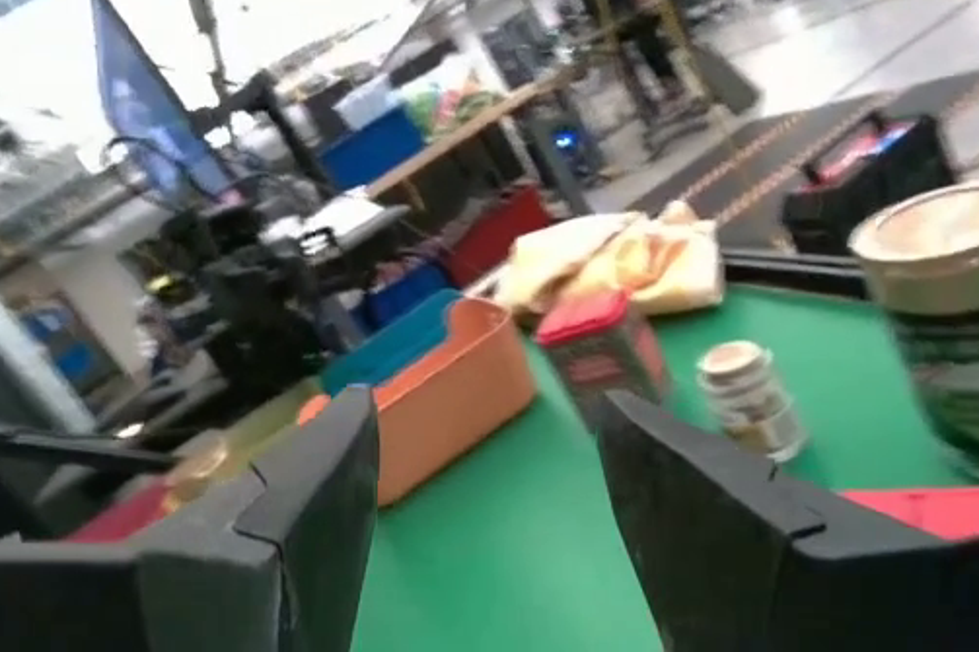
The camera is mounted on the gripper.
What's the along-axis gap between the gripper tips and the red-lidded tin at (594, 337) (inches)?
around 11.2 inches
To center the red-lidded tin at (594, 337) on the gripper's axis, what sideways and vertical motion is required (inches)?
3.7 inches to the right and 4.3 inches down
